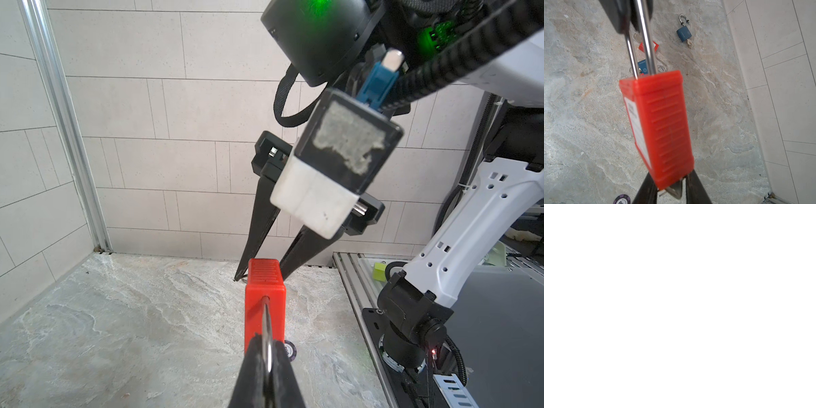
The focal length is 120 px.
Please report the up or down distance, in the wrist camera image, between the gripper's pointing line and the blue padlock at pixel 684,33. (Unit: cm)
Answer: 8.7 cm up.
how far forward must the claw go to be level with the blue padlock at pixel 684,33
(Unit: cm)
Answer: 41.3 cm.
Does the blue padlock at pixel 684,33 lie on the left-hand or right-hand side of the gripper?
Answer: Right.
